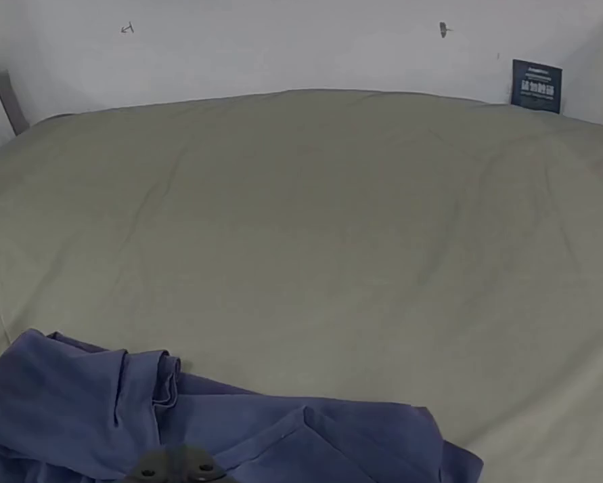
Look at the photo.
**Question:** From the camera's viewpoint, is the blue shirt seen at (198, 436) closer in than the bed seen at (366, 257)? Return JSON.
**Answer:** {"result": true}

